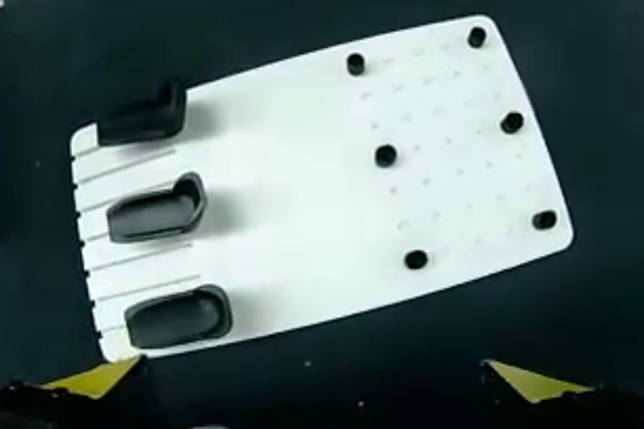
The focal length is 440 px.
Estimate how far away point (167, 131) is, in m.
0.249
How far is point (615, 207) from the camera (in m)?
0.242
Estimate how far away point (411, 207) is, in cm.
24.8
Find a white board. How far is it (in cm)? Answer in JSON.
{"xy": [329, 171], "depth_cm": 25.6}
